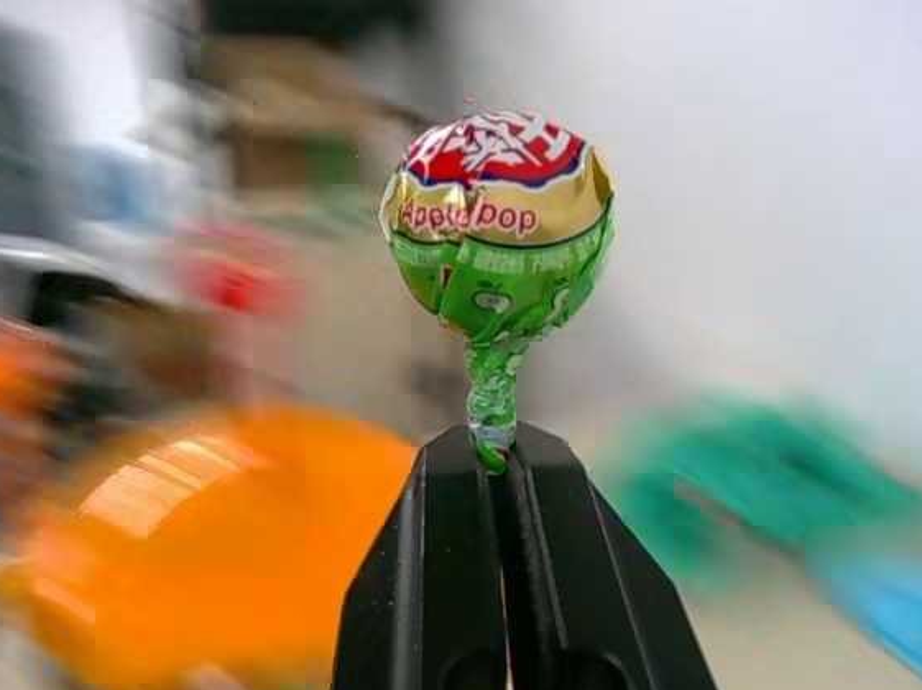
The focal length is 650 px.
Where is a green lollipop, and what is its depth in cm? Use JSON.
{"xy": [497, 207], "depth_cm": 7.8}
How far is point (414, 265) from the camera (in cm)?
8.3
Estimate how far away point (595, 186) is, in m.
0.081
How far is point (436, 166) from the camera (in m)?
0.082
